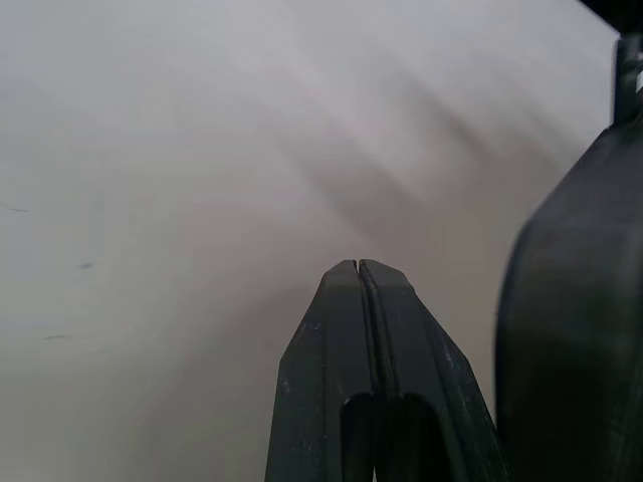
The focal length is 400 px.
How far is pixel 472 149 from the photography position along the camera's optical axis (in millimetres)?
200

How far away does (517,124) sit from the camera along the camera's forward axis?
9.43 inches

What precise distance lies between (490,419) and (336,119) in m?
0.13

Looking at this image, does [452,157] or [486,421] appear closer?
[486,421]

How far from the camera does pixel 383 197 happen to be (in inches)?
5.98

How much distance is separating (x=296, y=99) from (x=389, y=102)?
0.172 ft

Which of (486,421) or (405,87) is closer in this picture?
(486,421)

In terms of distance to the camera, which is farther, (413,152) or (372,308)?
(413,152)

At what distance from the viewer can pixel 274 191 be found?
13.2cm

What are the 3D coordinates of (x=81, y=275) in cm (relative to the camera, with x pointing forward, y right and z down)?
(9.3, -5.7, 0.8)

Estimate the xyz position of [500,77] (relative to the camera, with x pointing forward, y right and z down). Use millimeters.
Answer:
(271, 124, -114)

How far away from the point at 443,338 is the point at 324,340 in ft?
0.07

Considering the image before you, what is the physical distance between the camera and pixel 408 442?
60 mm

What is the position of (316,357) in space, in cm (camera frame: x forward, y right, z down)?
(6.5, -0.1, 1.9)

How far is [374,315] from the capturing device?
0.228 ft

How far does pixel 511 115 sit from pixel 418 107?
3.16 inches

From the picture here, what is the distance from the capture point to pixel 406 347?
65 mm

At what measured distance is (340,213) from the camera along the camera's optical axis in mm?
139

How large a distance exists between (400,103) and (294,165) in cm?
8.3

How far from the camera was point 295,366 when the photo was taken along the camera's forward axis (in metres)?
0.06

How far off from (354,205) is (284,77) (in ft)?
0.22
